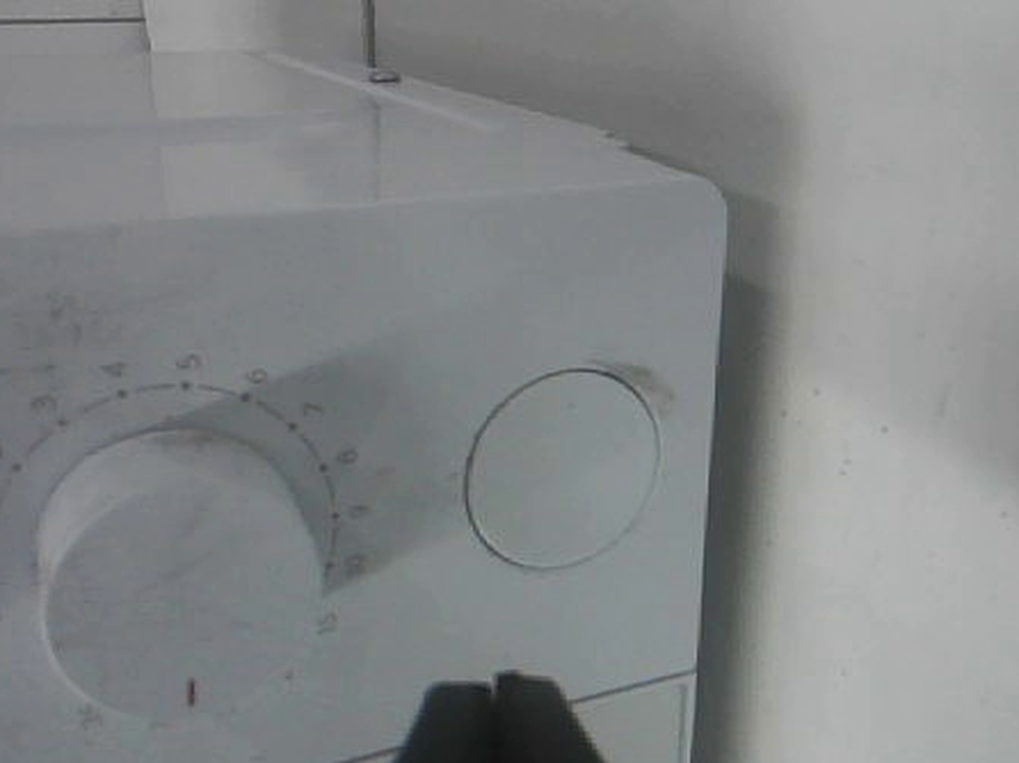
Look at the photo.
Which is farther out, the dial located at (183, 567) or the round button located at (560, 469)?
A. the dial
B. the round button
B
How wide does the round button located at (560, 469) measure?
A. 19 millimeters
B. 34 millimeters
B
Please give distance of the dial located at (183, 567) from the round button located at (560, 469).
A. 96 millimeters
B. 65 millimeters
B
